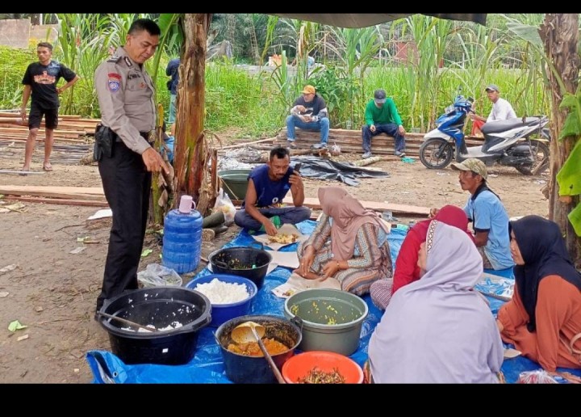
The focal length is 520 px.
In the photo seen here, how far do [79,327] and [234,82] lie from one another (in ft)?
35.8

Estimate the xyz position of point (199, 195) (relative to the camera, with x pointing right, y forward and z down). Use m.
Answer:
(-0.94, 5.39, -0.14)

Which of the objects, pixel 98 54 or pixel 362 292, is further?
pixel 98 54

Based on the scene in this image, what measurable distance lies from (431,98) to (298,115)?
270 cm

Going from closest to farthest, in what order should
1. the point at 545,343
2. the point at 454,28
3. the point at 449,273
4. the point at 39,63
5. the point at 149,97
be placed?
the point at 449,273 < the point at 545,343 < the point at 149,97 < the point at 39,63 < the point at 454,28

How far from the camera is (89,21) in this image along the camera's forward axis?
11109 millimetres

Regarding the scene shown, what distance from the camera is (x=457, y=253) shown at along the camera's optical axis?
2.37 meters

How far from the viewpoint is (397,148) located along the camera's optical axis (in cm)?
1017

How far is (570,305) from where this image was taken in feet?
8.91

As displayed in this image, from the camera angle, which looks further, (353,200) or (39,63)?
(39,63)

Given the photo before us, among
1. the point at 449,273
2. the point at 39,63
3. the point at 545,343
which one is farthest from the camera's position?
the point at 39,63

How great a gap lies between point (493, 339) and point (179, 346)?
1627mm

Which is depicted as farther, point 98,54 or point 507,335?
point 98,54

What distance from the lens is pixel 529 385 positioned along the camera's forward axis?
7.00 feet

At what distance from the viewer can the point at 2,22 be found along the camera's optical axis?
1759 cm

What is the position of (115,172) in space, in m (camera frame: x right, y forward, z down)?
(-1.20, 3.58, -0.25)

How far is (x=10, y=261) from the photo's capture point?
4758mm

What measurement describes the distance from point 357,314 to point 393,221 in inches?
108

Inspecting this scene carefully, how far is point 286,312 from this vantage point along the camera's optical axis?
3.15 m

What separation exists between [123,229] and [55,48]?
11.3 m

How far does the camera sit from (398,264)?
3215 mm

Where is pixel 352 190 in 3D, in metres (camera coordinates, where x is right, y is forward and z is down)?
(0.92, 7.83, -0.27)

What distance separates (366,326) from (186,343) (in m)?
1.22
